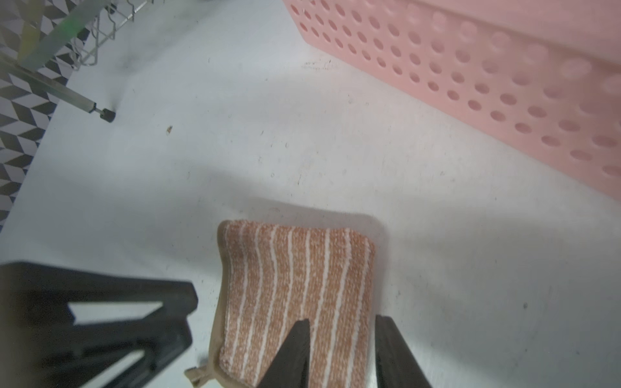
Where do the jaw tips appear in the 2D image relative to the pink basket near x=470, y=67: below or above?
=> below
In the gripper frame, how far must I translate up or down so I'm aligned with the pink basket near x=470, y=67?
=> 9.4 centimeters up
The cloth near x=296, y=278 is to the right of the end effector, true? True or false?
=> false
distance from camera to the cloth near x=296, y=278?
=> 16.2 centimeters
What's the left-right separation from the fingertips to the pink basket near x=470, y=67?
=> 7.3 centimeters right
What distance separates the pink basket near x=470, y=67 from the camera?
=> 11.1 centimeters
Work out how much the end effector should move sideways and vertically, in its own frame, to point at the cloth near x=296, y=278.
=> 2.0 centimeters left, 3.5 centimeters down
